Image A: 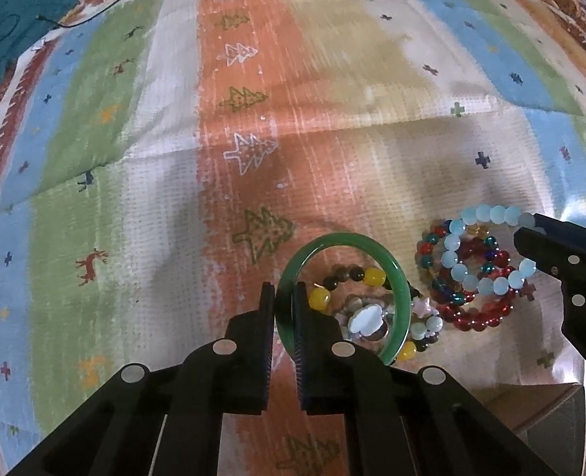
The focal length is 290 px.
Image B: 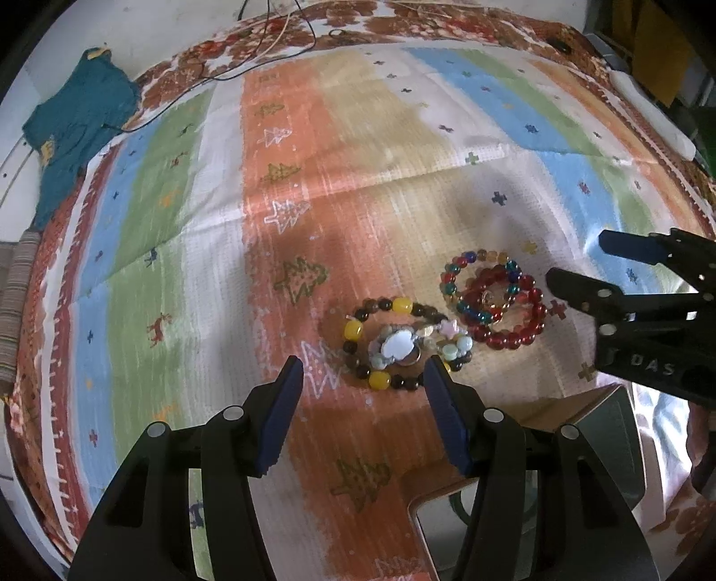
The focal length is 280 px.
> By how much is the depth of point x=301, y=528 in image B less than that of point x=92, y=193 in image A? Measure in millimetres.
76 mm
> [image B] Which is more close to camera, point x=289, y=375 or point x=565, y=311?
Point x=289, y=375
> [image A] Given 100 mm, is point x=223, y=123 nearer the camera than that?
Nope
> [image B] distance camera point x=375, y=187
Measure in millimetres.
233 mm
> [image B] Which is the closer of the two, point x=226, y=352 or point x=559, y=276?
Point x=559, y=276
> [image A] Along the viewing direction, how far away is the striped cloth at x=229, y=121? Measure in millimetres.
224 mm
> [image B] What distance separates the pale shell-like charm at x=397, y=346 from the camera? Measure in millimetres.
171 mm
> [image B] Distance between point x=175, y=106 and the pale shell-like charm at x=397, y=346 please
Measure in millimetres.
594 mm
